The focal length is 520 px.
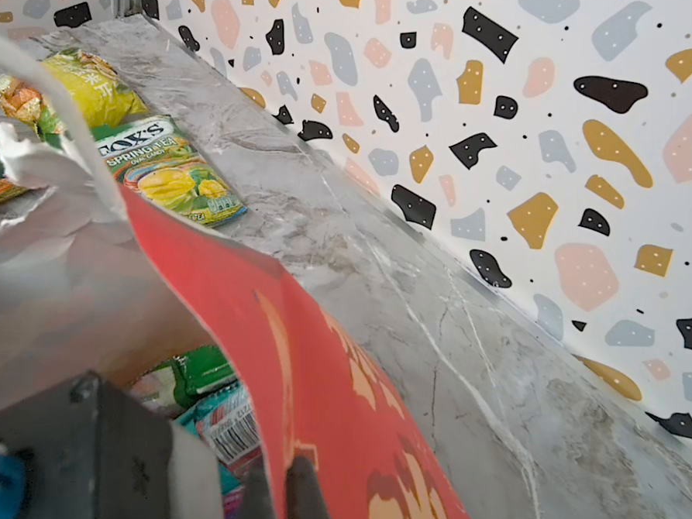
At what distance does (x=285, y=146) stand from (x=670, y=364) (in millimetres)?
416

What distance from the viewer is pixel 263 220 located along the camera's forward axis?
1.684 ft

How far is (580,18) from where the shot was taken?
417mm

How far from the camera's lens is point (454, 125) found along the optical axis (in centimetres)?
52.0

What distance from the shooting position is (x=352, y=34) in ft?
1.770

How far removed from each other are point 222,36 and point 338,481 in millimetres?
653

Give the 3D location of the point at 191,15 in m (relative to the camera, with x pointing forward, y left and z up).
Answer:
(0.672, 0.217, 0.318)

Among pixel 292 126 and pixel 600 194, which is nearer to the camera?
pixel 600 194

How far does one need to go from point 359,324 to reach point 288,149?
9.00 inches

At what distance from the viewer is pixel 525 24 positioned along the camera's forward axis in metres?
0.442

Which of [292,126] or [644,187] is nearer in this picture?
[644,187]

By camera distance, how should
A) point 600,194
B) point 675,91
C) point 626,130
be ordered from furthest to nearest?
point 600,194, point 626,130, point 675,91

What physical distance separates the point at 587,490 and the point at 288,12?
51.0 cm

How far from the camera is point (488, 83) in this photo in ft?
1.582

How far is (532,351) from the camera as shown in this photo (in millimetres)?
513

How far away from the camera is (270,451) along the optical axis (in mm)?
92

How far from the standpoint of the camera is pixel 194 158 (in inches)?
19.07

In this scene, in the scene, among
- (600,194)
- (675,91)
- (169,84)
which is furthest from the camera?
(169,84)

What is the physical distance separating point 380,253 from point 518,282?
143 millimetres

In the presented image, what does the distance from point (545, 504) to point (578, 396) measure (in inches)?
4.18

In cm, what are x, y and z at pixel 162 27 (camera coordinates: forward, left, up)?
(72.0, 27.8, 32.6)

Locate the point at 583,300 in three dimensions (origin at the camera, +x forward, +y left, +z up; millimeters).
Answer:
(525, -215, -30)

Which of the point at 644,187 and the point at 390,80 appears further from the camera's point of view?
the point at 390,80
